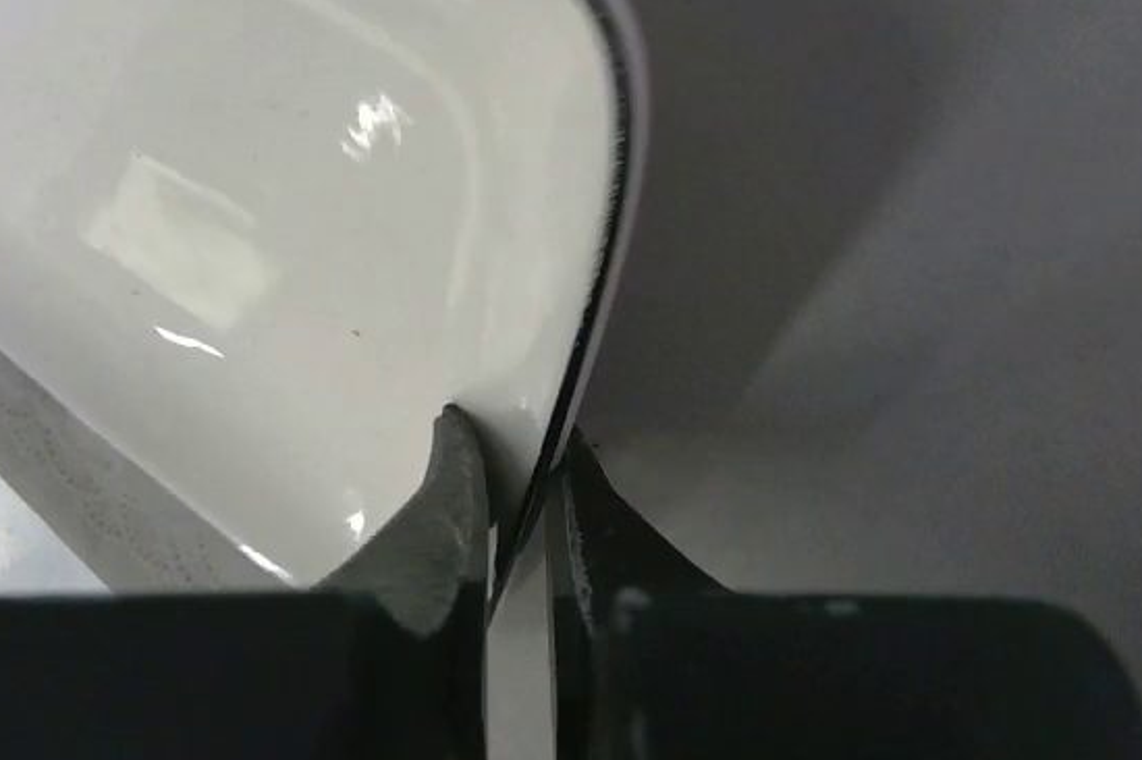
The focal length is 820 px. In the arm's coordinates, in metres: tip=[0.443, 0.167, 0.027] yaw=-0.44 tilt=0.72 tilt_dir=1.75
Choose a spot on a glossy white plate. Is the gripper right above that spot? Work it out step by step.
Glossy white plate: pixel (258, 129)
Going straight down, the gripper lands at: (557, 417)
Offset right in the picture ≈ -0.057 m
Offset up in the picture ≈ 0.055 m
Picture right, in the arm's axes = (cos(yaw), sin(yaw)) = (cos(-0.44), sin(-0.44)) = (0.905, -0.426)
Picture up, in the arm's axes = (-sin(yaw), cos(yaw)) = (0.426, 0.905)
Move = offset right × picture right + offset up × picture up = -0.057 × (0.905, -0.426) + 0.055 × (0.426, 0.905) = (-0.028, 0.074) m
Target = tip + move = (0.443, 0.167) + (-0.028, 0.074) = (0.415, 0.241) m
Distance to move = √((-0.028)² + 0.074²) = 0.079 m
Lined up (within 0.02 m)? 0.079 ≥ 0.02, so no
